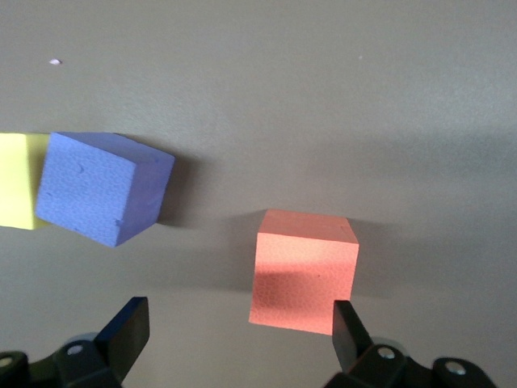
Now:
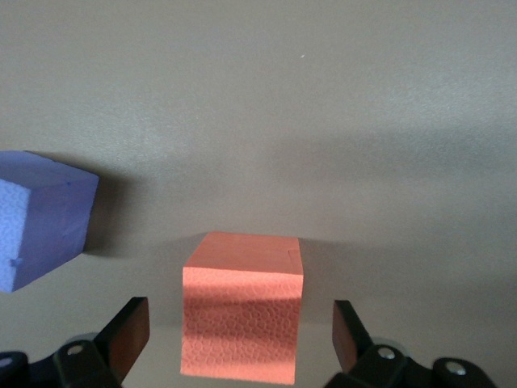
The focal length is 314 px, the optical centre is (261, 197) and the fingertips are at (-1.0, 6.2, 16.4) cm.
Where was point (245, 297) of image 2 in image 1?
[308, 260]
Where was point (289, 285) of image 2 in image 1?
[346, 252]
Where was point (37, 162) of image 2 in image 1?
[127, 142]
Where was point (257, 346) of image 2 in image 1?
[316, 302]
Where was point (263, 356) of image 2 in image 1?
[321, 310]
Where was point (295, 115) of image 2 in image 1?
[350, 109]
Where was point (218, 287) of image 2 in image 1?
[285, 251]
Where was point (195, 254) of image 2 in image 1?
[263, 224]
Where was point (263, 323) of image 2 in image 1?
[323, 283]
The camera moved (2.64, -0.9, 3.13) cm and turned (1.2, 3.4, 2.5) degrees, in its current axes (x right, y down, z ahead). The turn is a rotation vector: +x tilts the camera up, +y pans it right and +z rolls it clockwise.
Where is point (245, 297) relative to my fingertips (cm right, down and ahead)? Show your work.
In image 1: (308, 260)
Lens distortion: small
Corrected for the turn = (308, 260) rotated by (-1.2, -3.4, -2.5) degrees = (292, 265)
Shift in x = 292 − 245 = 47 px
Pixels from centre = 292 − 261 = 31 px
Depth = (focal length × move right − pixels from centre × move ahead) ÷ shift = (314 × 2.64 − 31 × 3.13) ÷ 47 = (828.96 − 97.03) ÷ 47 = 731.93 ÷ 47 = 15.6 cm
Right of the camera = (x − centre x) × depth ÷ focal length = (245 − 261) × 15.6 ÷ 314 = -0.8 cm
Down from the camera = (y − centre y) × depth ÷ focal length = (297 − 197) × 15.6 ÷ 314 = 5.0 cm
From the fingertips = (right, down, depth) − fingertips = (-0.8, 5.0, 15.6) − (-1.0, 6.2, 16.4) = (0.2, -1.2, -0.8) cm
Between the fingers? maybe
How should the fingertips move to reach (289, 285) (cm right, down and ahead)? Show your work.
In image 1: (346, 252)
Lens distortion: small
Corrected for the turn = (346, 252) rotated by (-1.2, -3.4, -2.5) degrees = (329, 255)
Shift in x = 329 − 289 = 40 px
Pixels from centre = 329 − 261 = 68 px
Depth = (focal length × move right − pixels from centre × move ahead) ÷ shift = (314 × 2.64 − 68 × 3.13) ÷ 40 = (828.96 − 212.84) ÷ 40 = 616.12 ÷ 40 = 15.4 cm
Right of the camera = (x − centre x) × depth ÷ focal length = (289 − 261) × 15.4 ÷ 314 = 1.4 cm
Down from the camera = (y − centre y) × depth ÷ focal length = (285 − 197) × 15.4 ÷ 314 = 4.3 cm
From the fingertips = (right, down, depth) − fingertips = (1.4, 4.3, 15.4) − (-1.0, 6.2, 16.4) = (2.4, -1.9, -1.0) cm
Between the fingers? no
